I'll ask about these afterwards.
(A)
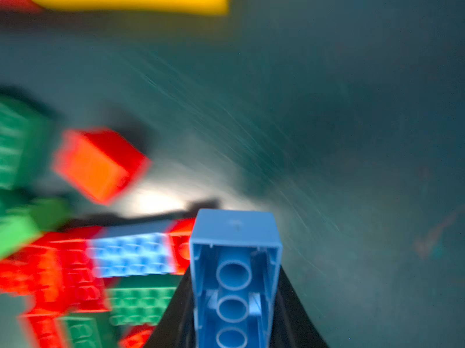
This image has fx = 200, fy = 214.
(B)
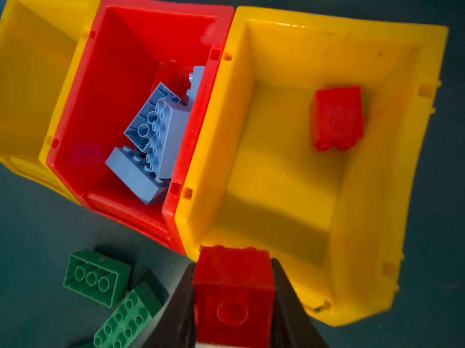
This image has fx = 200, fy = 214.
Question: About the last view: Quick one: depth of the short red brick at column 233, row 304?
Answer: Looks like 6.9 centimetres.

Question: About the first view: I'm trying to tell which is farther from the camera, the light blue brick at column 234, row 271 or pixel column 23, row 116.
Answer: My answer is pixel column 23, row 116.

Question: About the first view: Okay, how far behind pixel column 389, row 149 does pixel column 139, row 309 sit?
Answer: Depth difference is 2.2 centimetres.

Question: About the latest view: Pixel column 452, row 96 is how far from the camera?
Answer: Approximately 16.7 centimetres.

